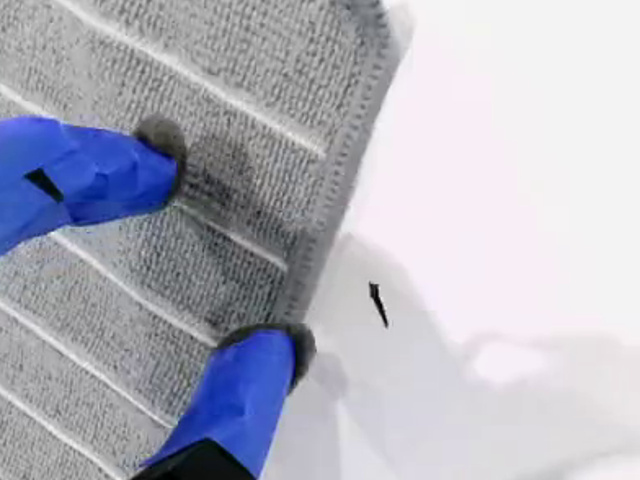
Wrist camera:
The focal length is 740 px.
Operator: Work out how far the towel seen at (x=57, y=28) is from the camera's viewpoint.
Robot: About 0.158 m
Operator: Compute the depth of the spot at (x=291, y=262) in camera coordinates.
Robot: About 0.153 m
Operator: How far away from the viewer does the spot at (x=364, y=88) sit?
Robot: About 0.138 m
Operator: Measure how far the towel seen at (x=57, y=28) and the spot at (x=542, y=462) are from each other.
Robot: About 0.133 m
